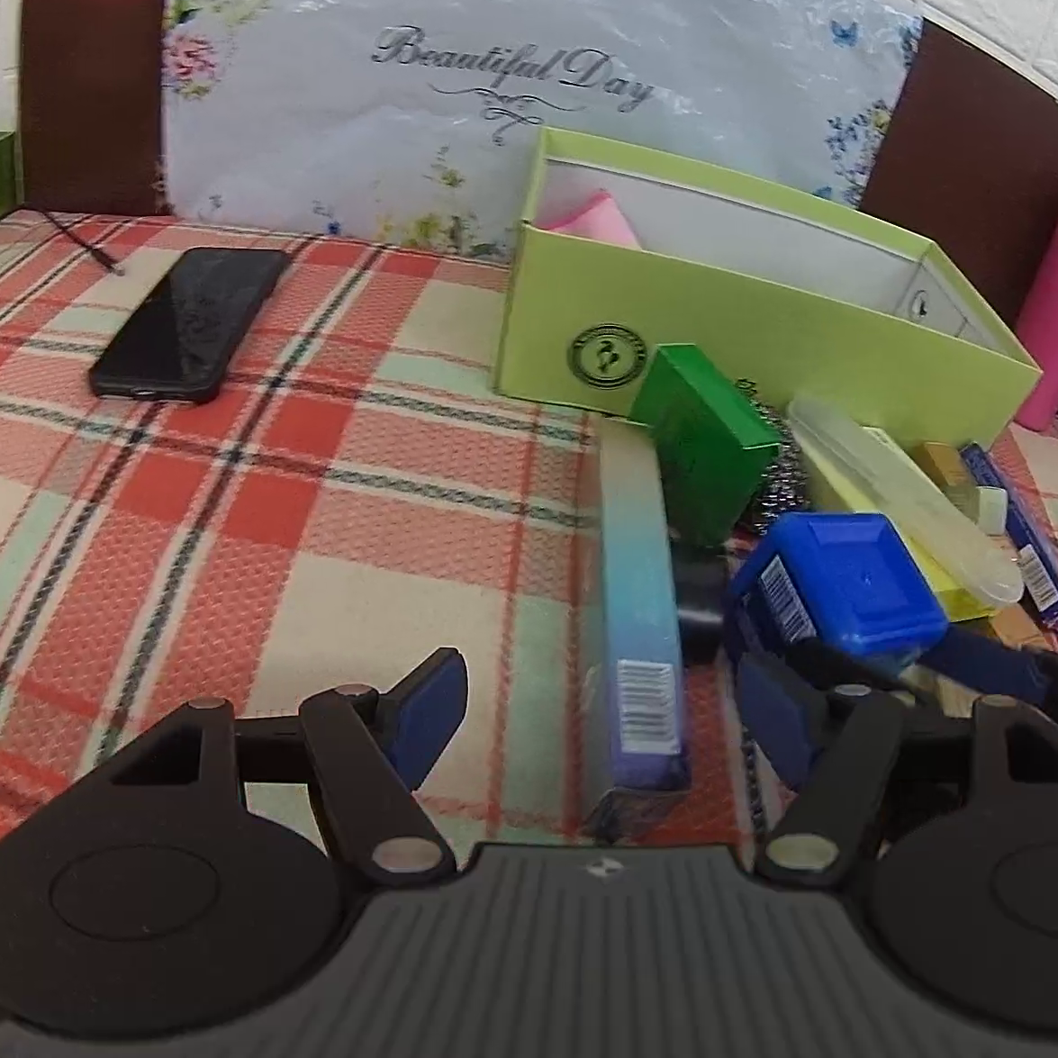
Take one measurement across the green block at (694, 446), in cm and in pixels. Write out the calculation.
Real size ~ 6.5 cm
Edge pixels: (639, 391), (748, 501)
Size in the image = sqrt((748 - 639)**2 + (501 - 391)**2) = 155 px
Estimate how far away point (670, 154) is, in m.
0.374
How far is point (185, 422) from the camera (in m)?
0.252
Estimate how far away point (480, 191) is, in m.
0.404
